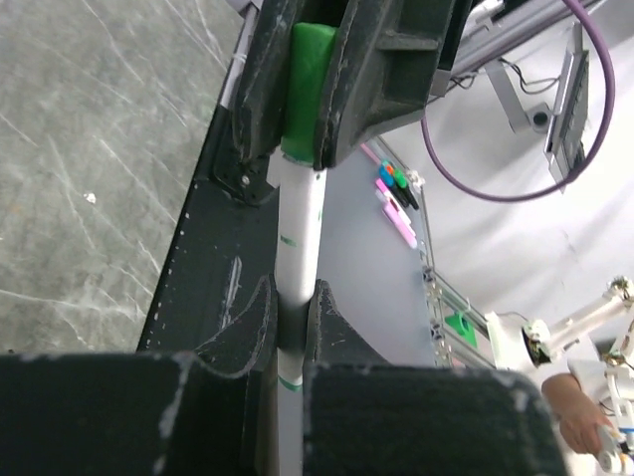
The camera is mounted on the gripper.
**How much more distant than the green pen cap near (308, 84) is the slim white pen near (300, 228)?
1: 21 millimetres
2: 33 millimetres**
1

**Estimate the distance between the camera and the spot at (523, 96).
1: 723 millimetres
2: 1568 millimetres
3: 334 millimetres
4: 154 millimetres**
1

**Is the spot at (365, 406) further away from the camera than the spot at (145, 207)?
1: Yes
2: No**
2

**What's the camera depth reading for the spot at (167, 146)?
1: 381 millimetres
2: 199 millimetres**
1

